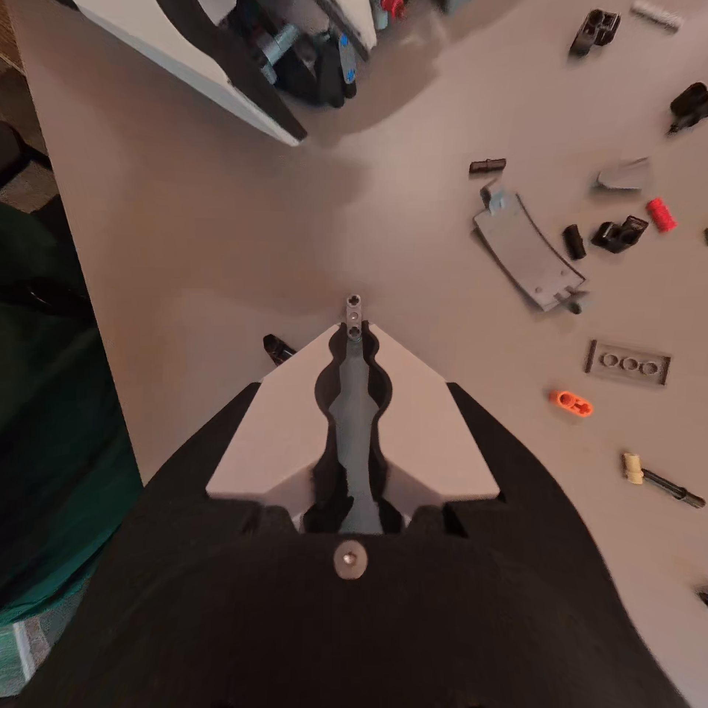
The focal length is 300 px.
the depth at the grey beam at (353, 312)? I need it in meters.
0.151 m
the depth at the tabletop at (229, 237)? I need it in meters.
0.169 m
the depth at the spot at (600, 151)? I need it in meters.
0.142 m
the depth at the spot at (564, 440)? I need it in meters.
0.140 m
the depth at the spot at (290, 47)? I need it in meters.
0.154 m
